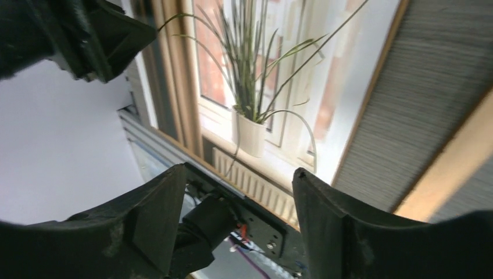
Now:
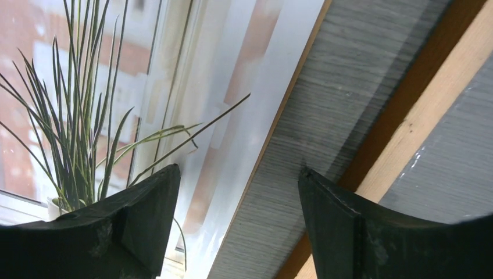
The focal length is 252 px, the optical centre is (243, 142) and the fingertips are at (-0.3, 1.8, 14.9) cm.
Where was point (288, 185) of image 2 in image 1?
[416, 94]
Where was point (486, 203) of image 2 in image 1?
out of view
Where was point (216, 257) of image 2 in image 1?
[341, 166]
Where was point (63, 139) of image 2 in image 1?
[237, 61]
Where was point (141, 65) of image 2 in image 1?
out of view
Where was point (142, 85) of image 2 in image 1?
[282, 8]
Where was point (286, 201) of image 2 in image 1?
[414, 114]
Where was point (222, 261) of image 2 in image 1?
[347, 171]
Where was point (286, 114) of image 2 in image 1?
[412, 13]
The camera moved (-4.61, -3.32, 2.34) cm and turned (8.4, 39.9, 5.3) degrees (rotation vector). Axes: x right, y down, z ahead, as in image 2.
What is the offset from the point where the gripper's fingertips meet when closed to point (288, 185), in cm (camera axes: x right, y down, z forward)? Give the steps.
Match in image 1: (416, 94)
Lens distortion: small
Corrected for the turn = (416, 94) rotated by (-8.4, -39.9, -5.3) degrees = (216, 132)
Parallax in x = 216 - 288 = -72 px
Pixels from centre = 216 - 243 = -27 px
Depth = (focal length * move right - pixels from centre * move ahead) / parallax = (252 * (-4.61) - (-27) * 2.34) / (-72) = (-1161.72 - (-63.18)) / (-72) = -1098.54 / (-72) = 15.3 cm
Right of the camera = (x - centre x) * depth / focal length = (288 - 243) * 15.3 / 252 = 2.7 cm
Down from the camera = (y - centre y) * depth / focal length = (185 - 142) * 15.3 / 252 = 2.6 cm
Offset = (right, down, depth) - fingertips = (2.7, 2.6, 15.3) - (-0.3, 1.8, 14.9) = (3.0, 0.8, 0.4) cm
Is that point where the fingertips would close? maybe
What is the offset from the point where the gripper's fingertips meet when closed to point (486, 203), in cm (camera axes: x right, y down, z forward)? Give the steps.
Match in image 1: out of view, so can't triangulate
Depth: about 14.7 cm
Right of the camera: about 14.4 cm
Down from the camera: about 3.6 cm
Offset = (right, down, depth) - fingertips = (14.4, 3.6, 14.7) - (-0.3, 1.8, 14.9) = (14.7, 1.8, -0.2) cm
Is that point where the fingertips would close? no
